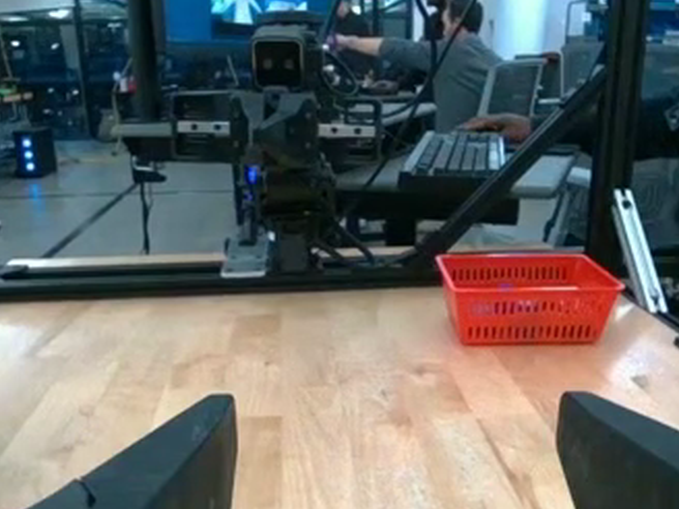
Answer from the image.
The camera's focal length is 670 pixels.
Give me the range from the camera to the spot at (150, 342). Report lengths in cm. 61.2 centimeters.
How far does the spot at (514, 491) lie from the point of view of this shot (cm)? 39.0 centimeters.
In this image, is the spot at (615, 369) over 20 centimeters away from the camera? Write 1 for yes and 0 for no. 1
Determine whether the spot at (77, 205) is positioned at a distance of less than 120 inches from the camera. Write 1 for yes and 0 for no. 0
